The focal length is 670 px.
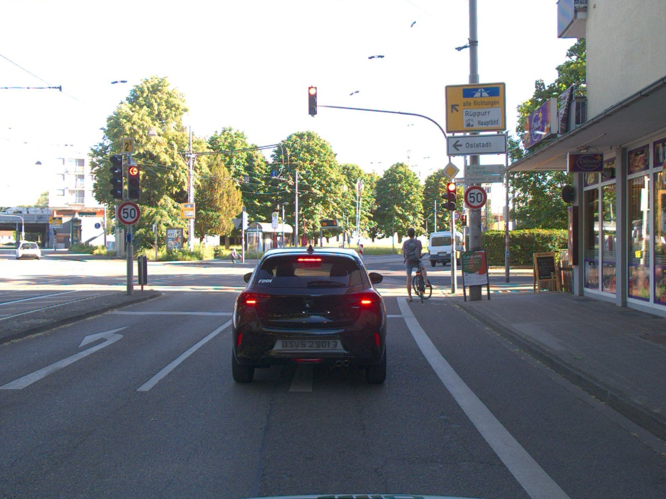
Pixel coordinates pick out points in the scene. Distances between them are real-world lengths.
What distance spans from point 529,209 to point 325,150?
37572 millimetres

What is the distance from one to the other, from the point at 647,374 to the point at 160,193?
57.1m

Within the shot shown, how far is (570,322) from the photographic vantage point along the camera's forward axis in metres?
11.4

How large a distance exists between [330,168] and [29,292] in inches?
2269

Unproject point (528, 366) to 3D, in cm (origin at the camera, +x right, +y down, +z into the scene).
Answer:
(246, 140, 844)

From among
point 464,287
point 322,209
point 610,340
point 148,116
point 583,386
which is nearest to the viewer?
point 583,386

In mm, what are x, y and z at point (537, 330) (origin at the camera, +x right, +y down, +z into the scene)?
(3244, 1227, 10678)

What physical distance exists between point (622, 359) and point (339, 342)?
3.61 metres

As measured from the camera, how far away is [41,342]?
10.1 metres

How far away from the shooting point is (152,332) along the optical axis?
446 inches

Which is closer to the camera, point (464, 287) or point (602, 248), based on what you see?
point (602, 248)

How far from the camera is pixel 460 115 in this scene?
57.5ft

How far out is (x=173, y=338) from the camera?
1061cm

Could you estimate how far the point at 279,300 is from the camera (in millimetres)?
7000

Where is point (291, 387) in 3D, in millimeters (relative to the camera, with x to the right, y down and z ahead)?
(-419, 1345, 6884)

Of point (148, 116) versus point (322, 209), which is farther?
point (322, 209)

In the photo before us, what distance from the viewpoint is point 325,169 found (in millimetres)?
74683

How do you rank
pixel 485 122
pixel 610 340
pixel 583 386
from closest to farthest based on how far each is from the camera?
pixel 583 386
pixel 610 340
pixel 485 122

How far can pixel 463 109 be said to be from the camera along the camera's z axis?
1751cm

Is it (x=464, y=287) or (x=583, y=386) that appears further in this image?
(x=464, y=287)

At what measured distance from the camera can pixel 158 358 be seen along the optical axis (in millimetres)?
8768

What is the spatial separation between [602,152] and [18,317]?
12298 millimetres

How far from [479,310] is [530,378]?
652 centimetres
